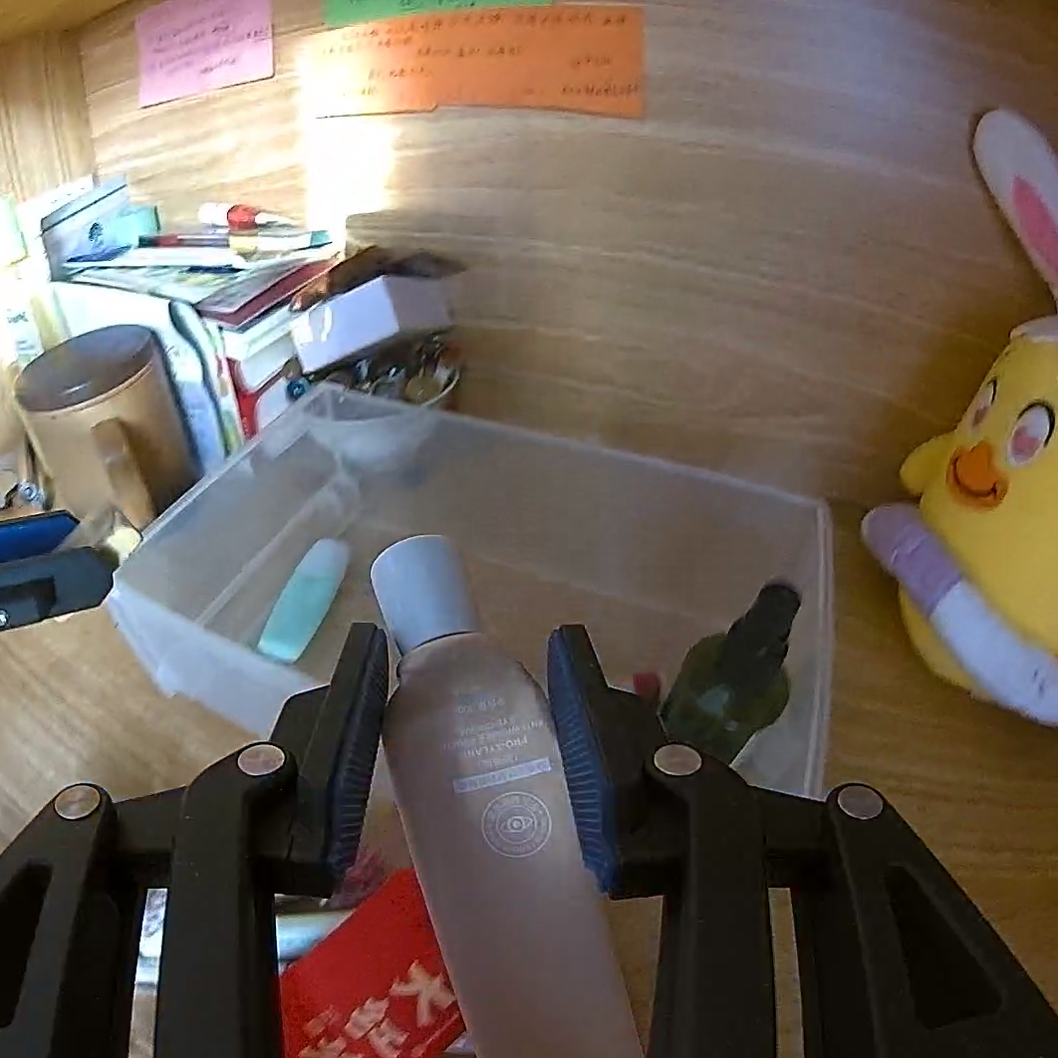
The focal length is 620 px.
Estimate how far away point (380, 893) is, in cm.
16.7
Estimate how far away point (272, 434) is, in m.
0.284
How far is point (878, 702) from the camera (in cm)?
22.8
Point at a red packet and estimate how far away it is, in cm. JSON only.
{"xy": [371, 1011], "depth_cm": 13.4}
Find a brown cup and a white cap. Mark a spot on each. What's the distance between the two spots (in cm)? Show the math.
Brown cup: at (100, 409), depth ≈ 27.6 cm
White cap: at (420, 585), depth ≈ 12.6 cm
Difference in the image plane ≈ 18.8 cm
Depth difference = 27.6 - 12.6 = 15.0 cm
Straight-line distance = √(difference in the image plane² + depth difference²) = √(18.8² + 15.0²) = 24.1 cm
